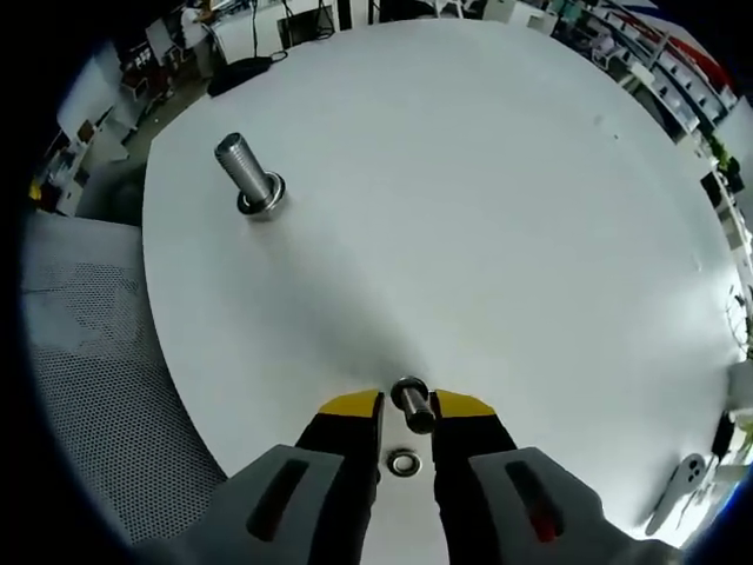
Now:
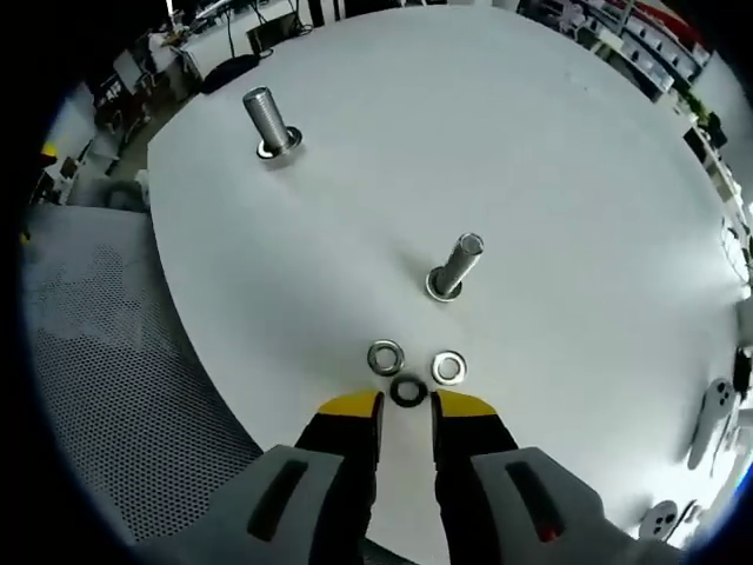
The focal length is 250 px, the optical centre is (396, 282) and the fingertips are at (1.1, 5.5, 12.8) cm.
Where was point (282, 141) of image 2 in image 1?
[264, 194]
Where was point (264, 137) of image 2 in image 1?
[242, 189]
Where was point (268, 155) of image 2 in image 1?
[249, 210]
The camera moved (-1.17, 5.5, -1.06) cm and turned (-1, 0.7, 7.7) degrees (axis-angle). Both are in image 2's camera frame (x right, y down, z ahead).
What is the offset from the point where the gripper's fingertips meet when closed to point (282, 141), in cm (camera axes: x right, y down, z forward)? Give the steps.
Same point in image 1: (264, 194)
Lens distortion: too large to triangulate
Depth ≈ 14.6 cm
Right of the camera ≈ -8.2 cm
Down from the camera ≈ -10.2 cm
From the fingertips = (right, down, depth) − fingertips = (-8.2, -10.2, 14.6) − (1.1, 5.5, 12.8) = (-9.3, -15.7, 1.8) cm
Would the fingertips close on that exact spot? no
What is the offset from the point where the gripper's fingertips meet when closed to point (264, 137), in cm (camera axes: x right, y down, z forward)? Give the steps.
Same point in image 1: (242, 189)
Lens distortion: too large to triangulate
Depth ≈ 13.6 cm
Right of the camera ≈ -9.4 cm
Down from the camera ≈ -10.3 cm
From the fingertips = (right, down, depth) − fingertips = (-9.4, -10.3, 13.6) − (1.1, 5.5, 12.8) = (-10.5, -15.8, 0.8) cm
Would the fingertips close on that exact spot? no
